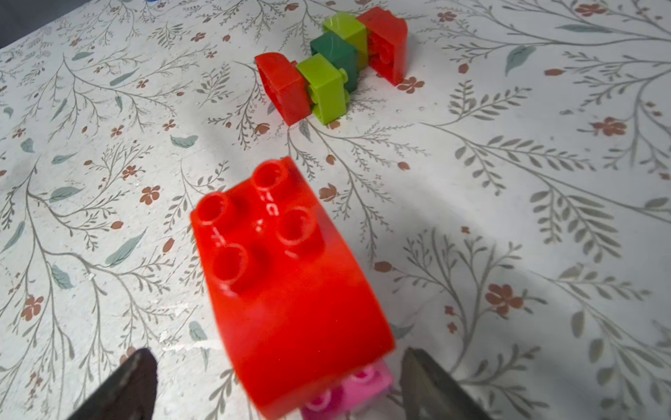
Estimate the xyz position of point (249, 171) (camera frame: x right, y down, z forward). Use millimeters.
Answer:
(-61, -25, 216)

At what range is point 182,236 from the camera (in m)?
0.195

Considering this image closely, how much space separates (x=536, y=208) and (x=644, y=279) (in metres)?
0.044

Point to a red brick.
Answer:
[284,272]

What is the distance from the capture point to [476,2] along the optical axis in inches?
10.96

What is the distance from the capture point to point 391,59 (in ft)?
0.755

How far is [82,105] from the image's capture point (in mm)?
290

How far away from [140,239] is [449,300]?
18.4 cm

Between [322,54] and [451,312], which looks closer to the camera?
[451,312]

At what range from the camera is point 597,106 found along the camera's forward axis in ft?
0.686

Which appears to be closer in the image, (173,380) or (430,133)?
(173,380)

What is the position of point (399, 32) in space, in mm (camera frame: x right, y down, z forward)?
(41, -112, 221)

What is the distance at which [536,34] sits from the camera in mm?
248

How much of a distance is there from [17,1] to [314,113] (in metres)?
0.564

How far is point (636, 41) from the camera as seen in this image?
231 millimetres

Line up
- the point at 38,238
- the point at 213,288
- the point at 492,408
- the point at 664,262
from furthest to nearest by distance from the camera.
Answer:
the point at 38,238 → the point at 664,262 → the point at 492,408 → the point at 213,288

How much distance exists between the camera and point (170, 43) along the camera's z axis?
0.327 metres
